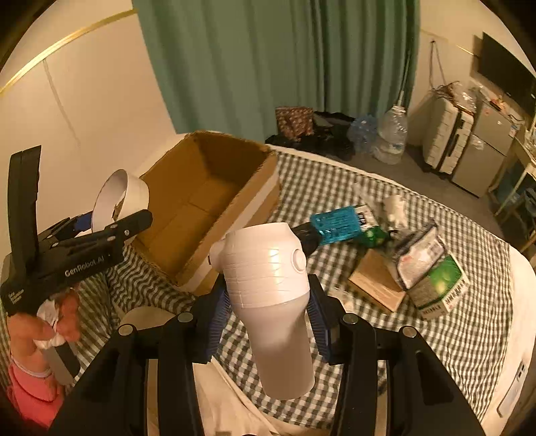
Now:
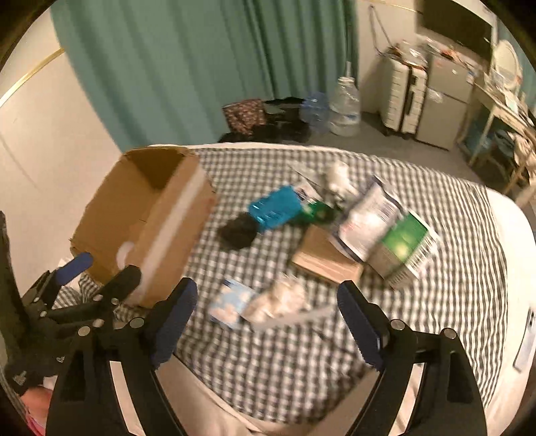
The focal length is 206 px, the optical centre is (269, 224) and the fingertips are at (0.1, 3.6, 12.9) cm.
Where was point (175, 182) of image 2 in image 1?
[256, 179]
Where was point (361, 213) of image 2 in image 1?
[417, 249]
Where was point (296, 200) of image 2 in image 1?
[356, 221]
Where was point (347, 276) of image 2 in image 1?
[392, 301]
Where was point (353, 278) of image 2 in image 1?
[396, 303]
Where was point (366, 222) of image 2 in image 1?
[419, 257]
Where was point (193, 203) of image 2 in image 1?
[263, 203]
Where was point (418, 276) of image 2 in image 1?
[449, 310]
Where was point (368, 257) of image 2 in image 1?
[411, 287]
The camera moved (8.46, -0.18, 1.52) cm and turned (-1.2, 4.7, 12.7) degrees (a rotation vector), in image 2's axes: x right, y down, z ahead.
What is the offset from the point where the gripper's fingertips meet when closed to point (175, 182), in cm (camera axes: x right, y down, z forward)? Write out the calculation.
In image 1: (256, 179)
Lens distortion: too large to triangulate
Depth ≈ 28.9 cm
Right of the camera ≈ -14.3 cm
Down from the camera ≈ -6.4 cm
Offset = (right, down, depth) − fingertips = (-14.3, -6.4, 28.9) − (0.1, 3.6, 12.9) = (-14.4, -10.0, 16.0) cm
Would the fingertips close on that exact spot? no
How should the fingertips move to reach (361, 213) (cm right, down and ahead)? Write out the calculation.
In image 1: (417, 249)
Lens distortion: too large to triangulate
Depth ≈ 25.7 cm
Right of the camera ≈ 12.4 cm
Down from the camera ≈ -1.4 cm
Offset = (right, down, depth) − fingertips = (12.4, -1.4, 25.7) − (0.1, 3.6, 12.9) = (12.3, -5.0, 12.8) cm
Would the fingertips close on that exact spot? no
